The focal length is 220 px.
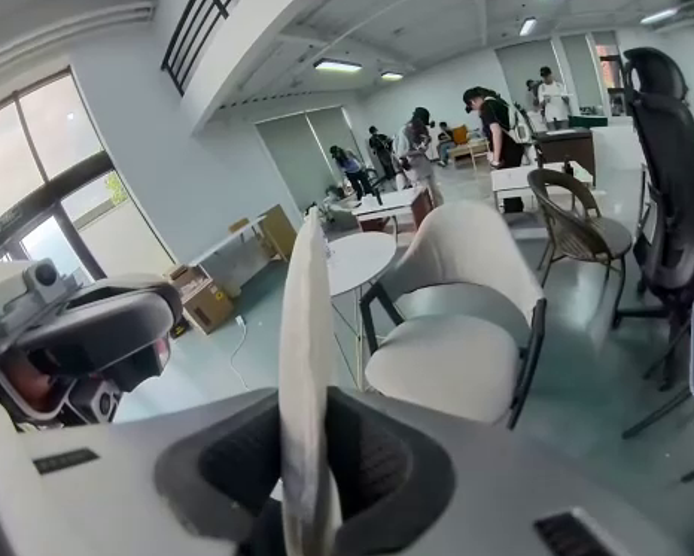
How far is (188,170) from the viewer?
2.452m

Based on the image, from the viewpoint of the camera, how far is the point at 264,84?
270.0 cm

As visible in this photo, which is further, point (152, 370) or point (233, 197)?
point (233, 197)

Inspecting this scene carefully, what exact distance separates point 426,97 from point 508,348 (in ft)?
21.820

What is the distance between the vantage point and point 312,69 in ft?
9.587

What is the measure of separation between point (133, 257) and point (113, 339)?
11.530ft

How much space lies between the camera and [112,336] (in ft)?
0.241

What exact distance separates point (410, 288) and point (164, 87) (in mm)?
3992

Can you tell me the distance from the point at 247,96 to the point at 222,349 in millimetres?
3848

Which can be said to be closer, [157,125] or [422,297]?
[422,297]

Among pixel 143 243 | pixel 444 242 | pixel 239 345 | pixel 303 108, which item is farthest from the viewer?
pixel 303 108

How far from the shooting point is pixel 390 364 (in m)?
0.652

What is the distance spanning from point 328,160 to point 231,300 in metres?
3.832

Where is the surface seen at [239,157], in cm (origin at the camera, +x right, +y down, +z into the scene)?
(-167.5, -196.7, 306.7)

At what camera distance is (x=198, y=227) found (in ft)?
8.696

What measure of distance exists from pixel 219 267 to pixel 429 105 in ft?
20.557

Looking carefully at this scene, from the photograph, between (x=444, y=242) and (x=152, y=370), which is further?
(x=444, y=242)

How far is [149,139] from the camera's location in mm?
1948

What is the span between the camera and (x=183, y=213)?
247.1 cm

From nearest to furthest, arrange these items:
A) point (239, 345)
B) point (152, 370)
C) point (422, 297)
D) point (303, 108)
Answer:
point (152, 370) → point (422, 297) → point (239, 345) → point (303, 108)

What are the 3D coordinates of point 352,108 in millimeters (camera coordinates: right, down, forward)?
(301, -4711, 5429)

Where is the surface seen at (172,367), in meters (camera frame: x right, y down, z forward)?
(-1.759, 0.943, 1.781)

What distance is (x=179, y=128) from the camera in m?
2.246
